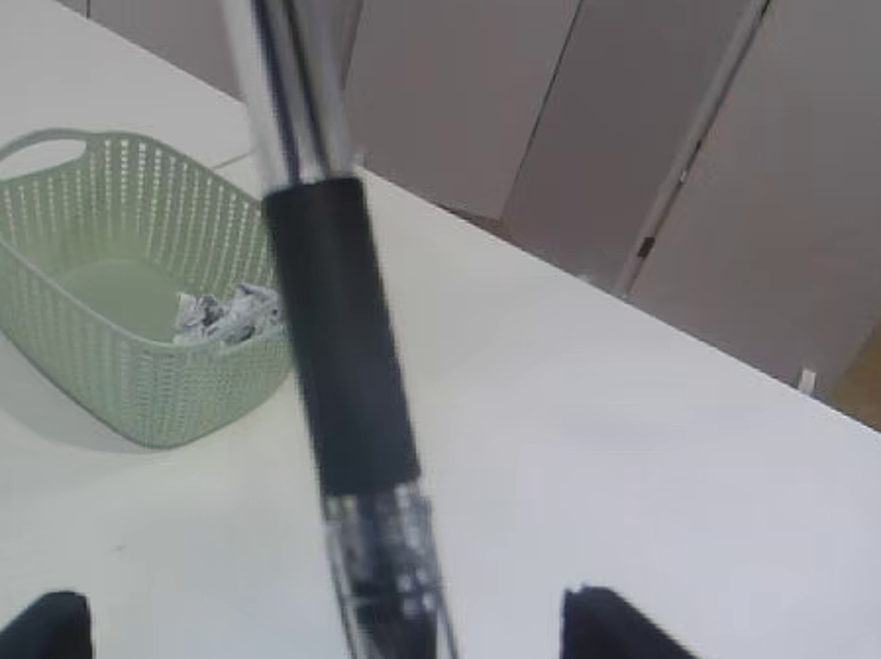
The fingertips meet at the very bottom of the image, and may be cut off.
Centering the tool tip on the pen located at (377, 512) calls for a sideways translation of 0.4 cm right.
